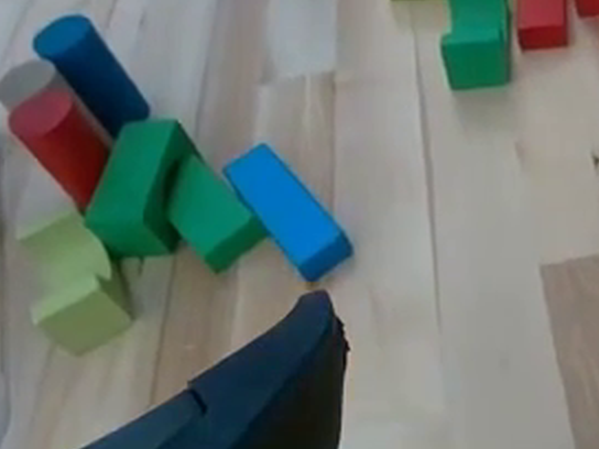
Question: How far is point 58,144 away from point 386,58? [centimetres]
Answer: 16.8 centimeters.

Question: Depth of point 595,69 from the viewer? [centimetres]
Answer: 32.9 centimeters.

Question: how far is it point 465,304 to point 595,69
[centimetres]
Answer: 14.2 centimeters.

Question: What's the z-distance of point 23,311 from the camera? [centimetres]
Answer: 36.0 centimeters.

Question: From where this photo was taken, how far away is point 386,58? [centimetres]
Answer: 38.4 centimeters.

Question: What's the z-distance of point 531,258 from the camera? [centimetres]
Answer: 28.2 centimeters.

